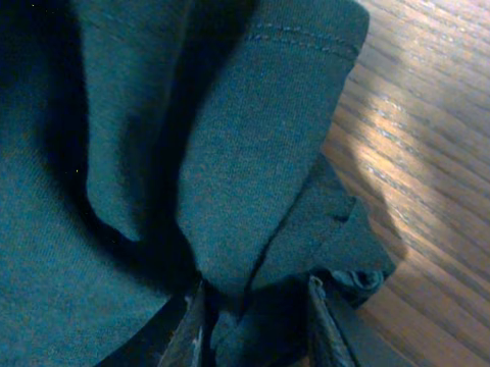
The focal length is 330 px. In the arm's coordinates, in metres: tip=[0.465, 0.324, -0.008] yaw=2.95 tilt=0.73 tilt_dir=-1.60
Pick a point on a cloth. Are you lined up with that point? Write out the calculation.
Cloth: pixel (134, 179)
Spot straight below the gripper: (256, 303)
Error right in the image: about -0.036 m
Error up in the image: about 0.035 m
Image right, in the arm's axes = (cos(yaw), sin(yaw)) = (cos(2.95), sin(2.95)) = (-0.982, 0.190)
Image up, in the arm's axes = (-sin(yaw), cos(yaw)) = (-0.190, -0.982)
Move = error right * image right + error up * image up = -0.036 * (-0.982, 0.190) + 0.035 * (-0.190, -0.982) = (0.029, -0.041) m
Target = tip + move = (0.465, 0.324) + (0.029, -0.041) = (0.494, 0.283) m
Length of the move = sqrt(0.029^2 + (-0.041)^2) = 0.050 m
Lined up (within 0.02 m)? 0.050 >= 0.02, so no
